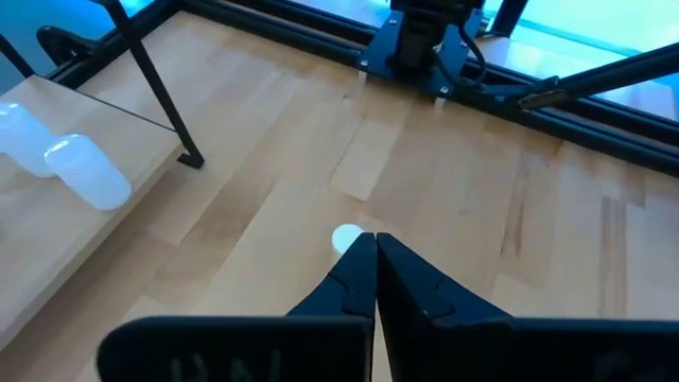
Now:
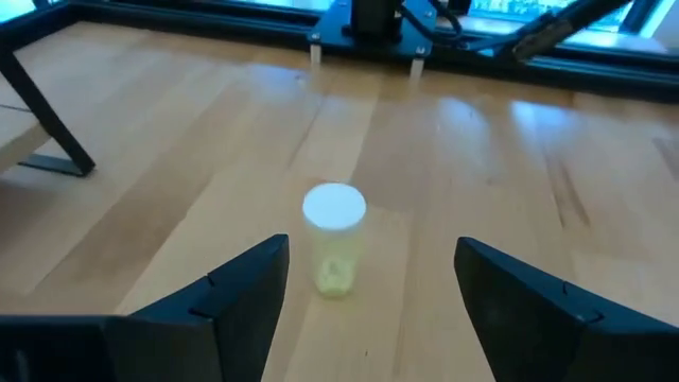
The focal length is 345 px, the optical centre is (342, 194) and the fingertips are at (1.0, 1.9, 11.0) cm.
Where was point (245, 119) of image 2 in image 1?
[302, 133]
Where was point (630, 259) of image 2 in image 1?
[536, 285]
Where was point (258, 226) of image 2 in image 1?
[303, 226]
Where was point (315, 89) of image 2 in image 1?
[357, 110]
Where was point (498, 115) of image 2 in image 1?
[493, 154]
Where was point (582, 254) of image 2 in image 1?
[506, 277]
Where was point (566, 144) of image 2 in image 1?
[533, 188]
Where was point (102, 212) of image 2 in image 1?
[211, 199]
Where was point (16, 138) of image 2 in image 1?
[173, 151]
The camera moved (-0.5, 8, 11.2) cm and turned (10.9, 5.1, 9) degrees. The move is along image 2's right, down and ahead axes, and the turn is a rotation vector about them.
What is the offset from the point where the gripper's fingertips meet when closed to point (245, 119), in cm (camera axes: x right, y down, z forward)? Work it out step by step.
Same point in image 1: (302, 133)
Lens distortion: small
Without the rotation = (302, 133) rotated by (-10.9, -5.1, -9) degrees = (267, 208)
Parallax in y = 208 - 119 = 89 px
Pixels from centre = 208 - 194 = 14 px
Depth = (focal length * move down - pixels from centre * move ahead) / parallax = (345 * 8 - 14 * 11.2) / 89 = (2760 - 156.8) / 89 = 2603.2 / 89 = 29.2 cm
Right of the camera = (x - centre x) * depth / focal length = (245 - 342) * 29.2 / 345 = -8.2 cm
Down from the camera = (y - centre y) * depth / focal length = (119 - 194) * 29.2 / 345 = -6.3 cm
Offset = (right, down, depth) - fingertips = (-8.2, -6.3, 29.2) - (1.0, 1.9, 11.0) = (-9.2, -8.2, 18.2) cm
Would closing now pinch that exact spot? no
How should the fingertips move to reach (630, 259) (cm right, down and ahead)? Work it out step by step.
Same point in image 1: (536, 285)
Lens distortion: small
Without the rotation = (536, 285) rotated by (-10.9, -5.1, -9) degrees = (525, 323)
Parallax in x = 525 - 630 = -105 px
Pixels from centre = 525 - 342 = 183 px
Depth = (focal length * move right - pixels from centre * move ahead) / parallax = (345 * (-0.5) - 183 * 11.2) / (-105) = (-172.5 - 2049.6) / (-105) = -2222.1 / (-105) = 21.2 cm
Right of the camera ~ 18.0 cm
Down from the camera ~ 4.1 cm
Offset = (right, down, depth) - fingertips = (18.0, 4.1, 21.2) - (1.0, 1.9, 11.0) = (17.0, 2.2, 10.2) cm
Would closing now pinch that exact spot? no
